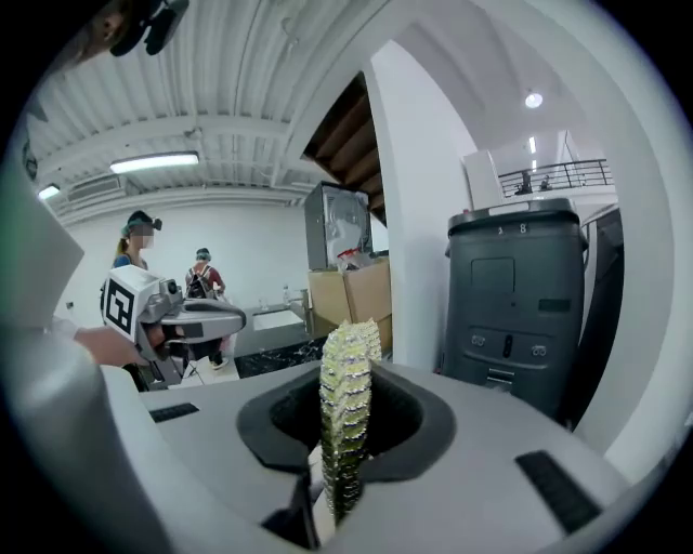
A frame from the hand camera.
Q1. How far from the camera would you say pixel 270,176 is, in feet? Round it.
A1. 8

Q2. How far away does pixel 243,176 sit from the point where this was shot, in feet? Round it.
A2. 8

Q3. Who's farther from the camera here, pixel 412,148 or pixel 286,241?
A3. pixel 286,241

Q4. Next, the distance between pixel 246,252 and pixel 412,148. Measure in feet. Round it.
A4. 10

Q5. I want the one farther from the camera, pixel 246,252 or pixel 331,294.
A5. pixel 246,252

